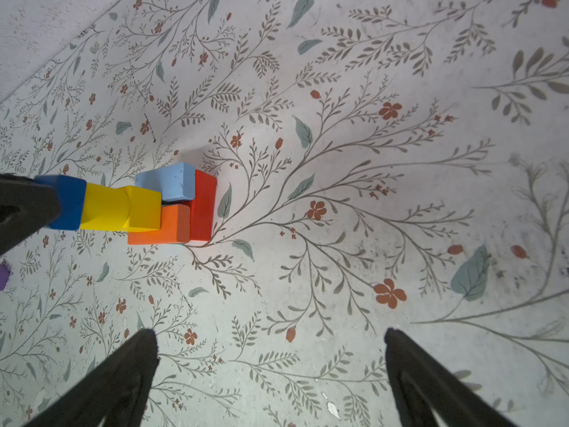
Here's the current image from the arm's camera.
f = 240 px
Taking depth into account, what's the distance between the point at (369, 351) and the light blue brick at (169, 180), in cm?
The distance separating the point at (369, 351) and the light blue brick at (169, 180) is roughly 19.8cm.
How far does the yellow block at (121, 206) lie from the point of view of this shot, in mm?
The yellow block at (121, 206) sits 166mm from the camera.
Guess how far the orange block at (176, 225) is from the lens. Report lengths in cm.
The estimated depth of the orange block at (176, 225) from the camera is 19.1cm.
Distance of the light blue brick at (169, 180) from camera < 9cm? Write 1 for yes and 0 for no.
0
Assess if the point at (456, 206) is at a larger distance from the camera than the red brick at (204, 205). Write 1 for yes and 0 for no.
0
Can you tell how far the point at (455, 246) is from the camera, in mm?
In camera coordinates, the point at (455, 246) has a depth of 162mm.
